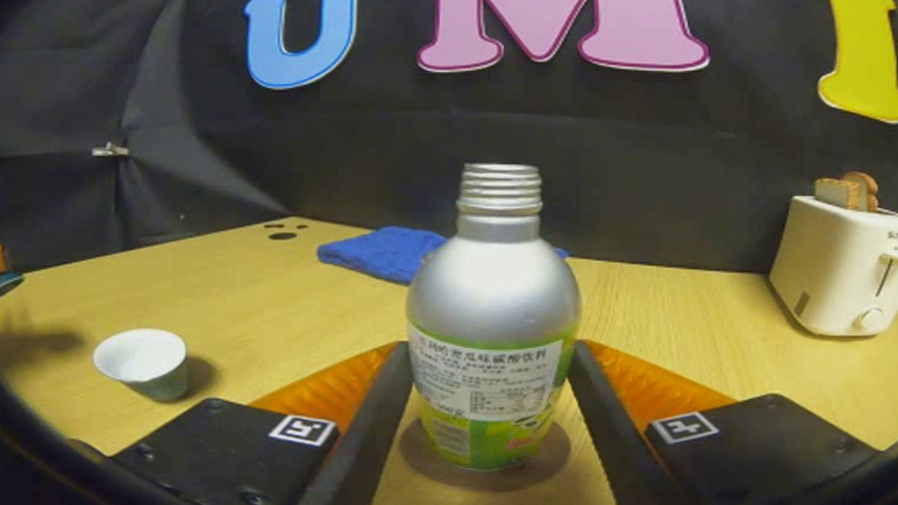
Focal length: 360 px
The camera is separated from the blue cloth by 44cm.
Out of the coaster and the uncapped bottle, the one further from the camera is the coaster.
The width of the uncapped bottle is 6cm.
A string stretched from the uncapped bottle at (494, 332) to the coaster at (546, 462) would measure 12cm.
